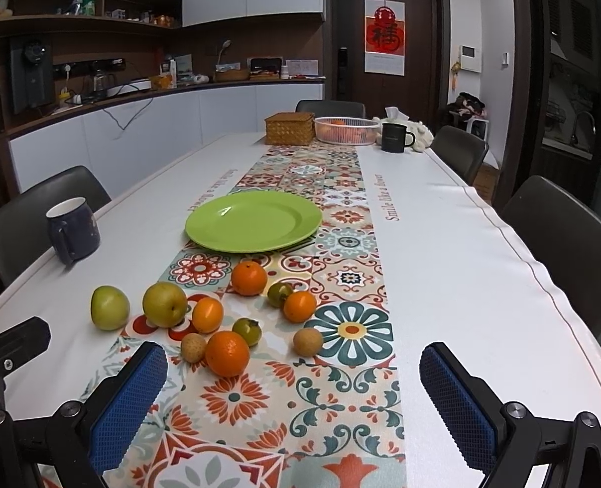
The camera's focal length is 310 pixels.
How far are point column 232, row 395 and point column 450, row 178 from each other, in inches? Use a full sentence.
Answer: The distance of point column 232, row 395 from point column 450, row 178 is about 31.5 inches.
camera distance: point column 232, row 395 less than point column 450, row 178?
Answer: yep
Where along the depth axis is point column 342, row 57, counting from the camera, in inches? Tell me briefly.
Answer: The depth at point column 342, row 57 is 85.7 inches.
I need the depth offset of point column 368, row 54 relative to point column 145, row 195, please. Give it in inches. Use a full sentence.
Answer: The front-to-back separation from point column 145, row 195 back to point column 368, row 54 is 57.9 inches.
